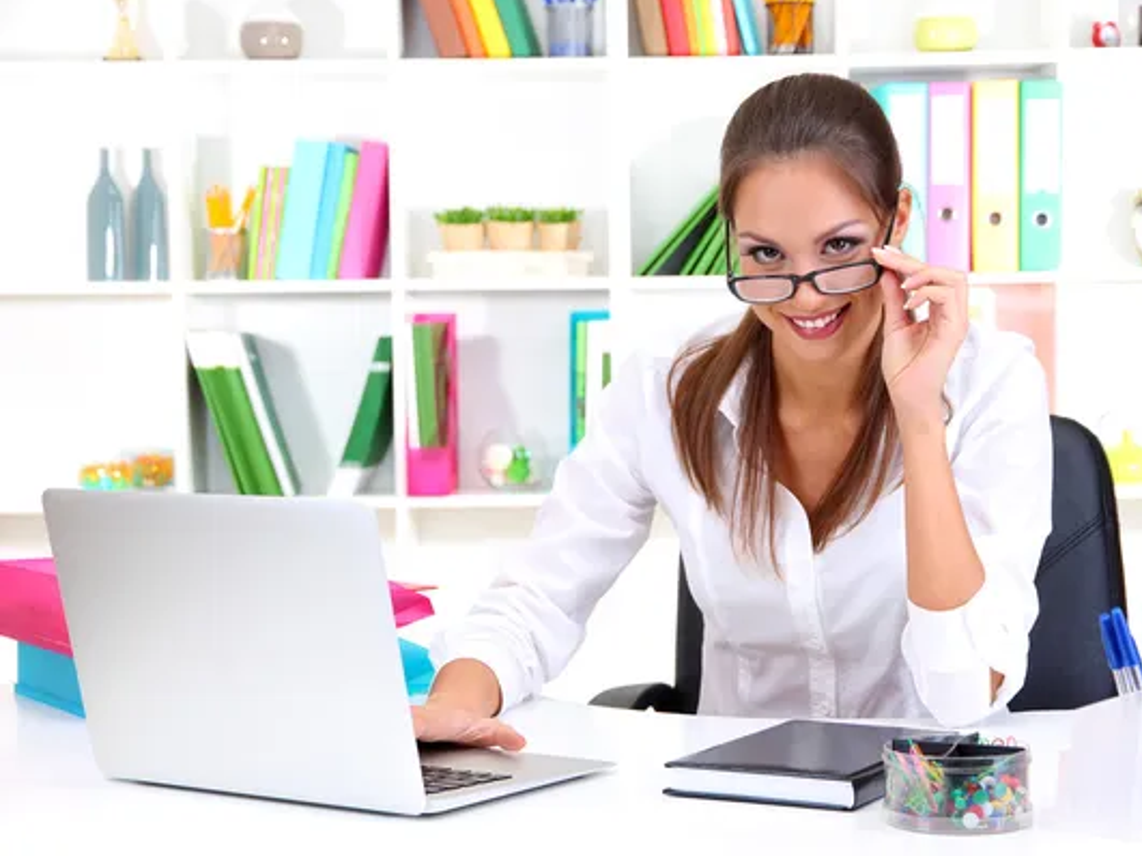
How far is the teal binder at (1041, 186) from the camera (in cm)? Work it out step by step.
Edges: (1041, 78), (1041, 270)
Real size ≈ 35.5 cm
Size in the image = 270 − 78 = 192 px
Focal length ≈ 1820 px
Distance from the camera = focal length × real size / size in the image = 1820 × 35.5 / 192 = 336.5 cm
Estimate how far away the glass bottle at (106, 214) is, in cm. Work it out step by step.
Edges: (106, 148), (106, 281)
Real size ≈ 25.3 cm
Size in the image = 281 − 148 = 133 px
Distance from the camera = focal length × real size / size in the image = 1820 × 25.3 / 133 = 346.2 cm
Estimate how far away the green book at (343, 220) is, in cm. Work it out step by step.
Edges: (352, 147), (333, 279)
Real size ≈ 25.2 cm
Size in the image = √((352 − 333)² + (279 − 147)²) = 133 px
Distance from the camera = focal length × real size / size in the image = 1820 × 25.2 / 133 = 344.8 cm
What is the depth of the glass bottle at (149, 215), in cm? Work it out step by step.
Edges: (150, 149), (149, 281)
Real size ≈ 25.1 cm
Size in the image = √((150 − 149)² + (281 − 149)²) = 132 px
Distance from the camera = focal length × real size / size in the image = 1820 × 25.1 / 132 = 346.1 cm
